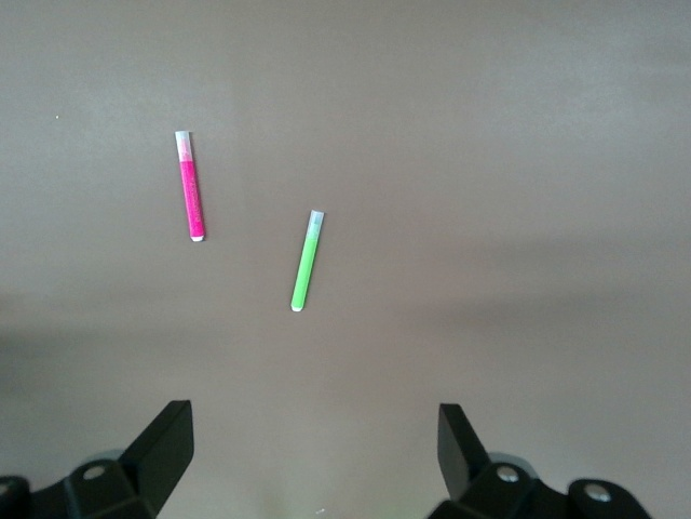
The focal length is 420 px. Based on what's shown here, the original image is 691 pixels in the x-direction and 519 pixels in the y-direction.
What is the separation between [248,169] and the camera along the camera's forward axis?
0.51 m

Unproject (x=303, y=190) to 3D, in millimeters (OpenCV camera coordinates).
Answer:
(-55, -87, 519)

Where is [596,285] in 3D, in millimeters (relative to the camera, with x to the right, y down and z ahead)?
(327, 33, 547)

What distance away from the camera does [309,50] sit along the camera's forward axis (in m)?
0.48

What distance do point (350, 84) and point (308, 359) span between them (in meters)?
0.35

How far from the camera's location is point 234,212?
0.52 meters

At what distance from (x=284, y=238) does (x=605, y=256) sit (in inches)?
16.34

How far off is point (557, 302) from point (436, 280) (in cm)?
16.5

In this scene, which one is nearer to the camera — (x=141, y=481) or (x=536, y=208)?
(x=141, y=481)

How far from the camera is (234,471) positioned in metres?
0.61

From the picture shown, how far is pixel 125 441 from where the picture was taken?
59.8 cm

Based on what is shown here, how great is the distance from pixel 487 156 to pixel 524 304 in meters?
0.20

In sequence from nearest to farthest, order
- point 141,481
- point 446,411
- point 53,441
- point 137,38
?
point 141,481, point 446,411, point 137,38, point 53,441

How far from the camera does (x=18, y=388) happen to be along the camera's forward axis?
0.58 meters

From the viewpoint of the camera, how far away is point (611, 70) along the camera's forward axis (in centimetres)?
48.8

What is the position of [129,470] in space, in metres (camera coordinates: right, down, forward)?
(-0.060, 0.058, 0.114)

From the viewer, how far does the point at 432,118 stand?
499 millimetres

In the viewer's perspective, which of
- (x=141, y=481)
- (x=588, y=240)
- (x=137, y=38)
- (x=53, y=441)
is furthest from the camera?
(x=53, y=441)

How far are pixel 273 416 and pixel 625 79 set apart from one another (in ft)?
2.04

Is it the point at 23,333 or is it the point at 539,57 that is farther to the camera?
the point at 23,333

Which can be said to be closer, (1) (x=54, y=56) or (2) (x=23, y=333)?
(1) (x=54, y=56)

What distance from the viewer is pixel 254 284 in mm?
545

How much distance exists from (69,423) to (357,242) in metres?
0.49
